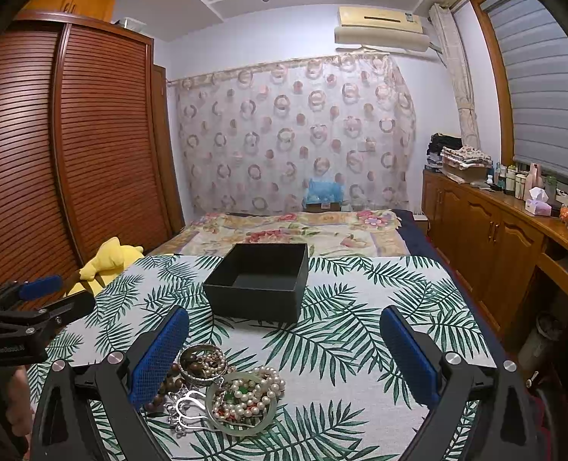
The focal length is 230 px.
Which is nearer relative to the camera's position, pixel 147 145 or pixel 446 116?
pixel 147 145

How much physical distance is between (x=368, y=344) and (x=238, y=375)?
0.154 m

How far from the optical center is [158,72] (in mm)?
1757

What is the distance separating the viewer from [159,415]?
0.536 ft

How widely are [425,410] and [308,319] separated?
0.635 ft

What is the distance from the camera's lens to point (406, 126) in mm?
1789

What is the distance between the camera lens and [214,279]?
327mm

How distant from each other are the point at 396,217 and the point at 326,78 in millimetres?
1411

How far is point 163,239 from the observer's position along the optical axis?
137.5 centimetres

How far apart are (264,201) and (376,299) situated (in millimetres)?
2035

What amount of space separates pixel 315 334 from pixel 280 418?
0.121 meters

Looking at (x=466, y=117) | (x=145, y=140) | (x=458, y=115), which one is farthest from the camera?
(x=458, y=115)

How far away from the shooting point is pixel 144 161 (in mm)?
1190

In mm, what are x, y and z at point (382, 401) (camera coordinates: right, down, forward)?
(97, 165, 169)

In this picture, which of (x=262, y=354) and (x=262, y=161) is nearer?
(x=262, y=354)

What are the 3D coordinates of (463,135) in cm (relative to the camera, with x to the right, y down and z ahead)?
(153.0, -84.0, 145.7)

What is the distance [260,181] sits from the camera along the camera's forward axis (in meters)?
2.221

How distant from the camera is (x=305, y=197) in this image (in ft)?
7.196

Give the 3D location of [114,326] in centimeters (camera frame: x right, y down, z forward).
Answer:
(-28.5, 15.6, 29.3)

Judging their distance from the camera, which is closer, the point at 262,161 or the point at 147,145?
the point at 147,145

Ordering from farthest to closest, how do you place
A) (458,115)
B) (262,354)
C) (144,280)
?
(458,115)
(144,280)
(262,354)

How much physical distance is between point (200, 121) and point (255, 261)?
85.83 inches

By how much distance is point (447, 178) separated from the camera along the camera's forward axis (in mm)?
1482
